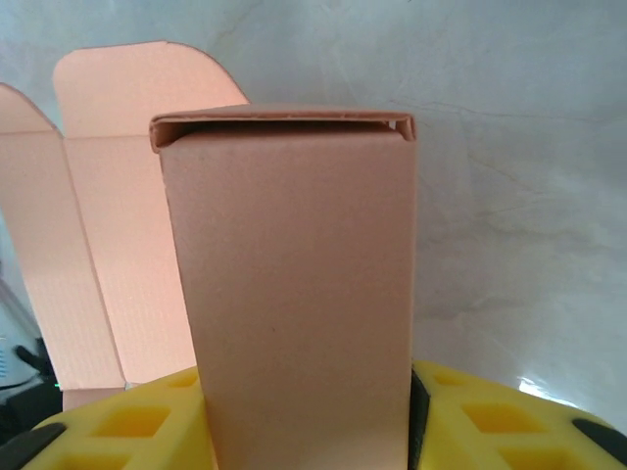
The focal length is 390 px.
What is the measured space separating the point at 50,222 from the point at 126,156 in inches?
2.19

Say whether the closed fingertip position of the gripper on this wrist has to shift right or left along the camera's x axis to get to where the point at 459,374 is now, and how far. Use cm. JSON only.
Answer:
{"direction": "right", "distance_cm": 3.0}

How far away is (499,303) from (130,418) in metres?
0.133

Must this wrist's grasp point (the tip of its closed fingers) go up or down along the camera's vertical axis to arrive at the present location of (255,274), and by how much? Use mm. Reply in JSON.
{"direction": "up", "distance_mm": 28}

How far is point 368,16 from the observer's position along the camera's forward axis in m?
0.156

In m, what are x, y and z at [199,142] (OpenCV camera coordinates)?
(-0.017, -0.015, 0.060)

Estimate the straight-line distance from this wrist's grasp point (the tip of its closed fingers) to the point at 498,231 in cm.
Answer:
9.3

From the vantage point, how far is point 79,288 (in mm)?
203

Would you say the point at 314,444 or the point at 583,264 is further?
the point at 583,264

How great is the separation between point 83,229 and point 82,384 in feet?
0.318

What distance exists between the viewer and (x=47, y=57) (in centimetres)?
34.9

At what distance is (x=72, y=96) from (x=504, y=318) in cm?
20.0

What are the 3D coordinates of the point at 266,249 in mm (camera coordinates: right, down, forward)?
(-7, 2, 65)

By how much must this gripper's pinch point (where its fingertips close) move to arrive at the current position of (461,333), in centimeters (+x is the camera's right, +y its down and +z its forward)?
(6.2, 0.6, 6.7)

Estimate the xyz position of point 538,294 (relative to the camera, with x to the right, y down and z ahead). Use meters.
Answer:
(0.084, 0.021, 0.139)

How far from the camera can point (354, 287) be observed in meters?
0.068

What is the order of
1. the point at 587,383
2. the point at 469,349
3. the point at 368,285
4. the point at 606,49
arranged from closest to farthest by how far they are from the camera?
the point at 368,285 < the point at 606,49 < the point at 587,383 < the point at 469,349

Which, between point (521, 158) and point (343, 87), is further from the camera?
point (343, 87)

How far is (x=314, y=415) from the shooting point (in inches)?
2.98

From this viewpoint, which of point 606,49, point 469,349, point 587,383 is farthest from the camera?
point 469,349

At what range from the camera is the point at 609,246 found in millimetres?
123

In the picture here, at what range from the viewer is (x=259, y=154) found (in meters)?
0.060

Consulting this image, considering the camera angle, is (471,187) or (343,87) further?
(343,87)

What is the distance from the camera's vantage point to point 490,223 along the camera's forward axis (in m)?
0.144

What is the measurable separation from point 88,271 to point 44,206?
39 millimetres

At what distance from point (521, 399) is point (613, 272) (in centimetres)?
8.5

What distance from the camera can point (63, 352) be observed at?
21.8cm
